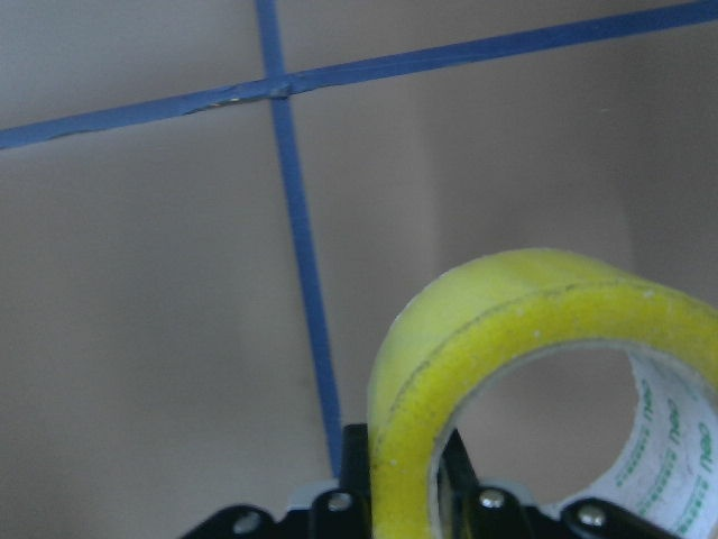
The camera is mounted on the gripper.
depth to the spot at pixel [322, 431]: 0.26 m.
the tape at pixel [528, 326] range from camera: 0.13 m.
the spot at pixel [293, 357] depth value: 0.26 m.
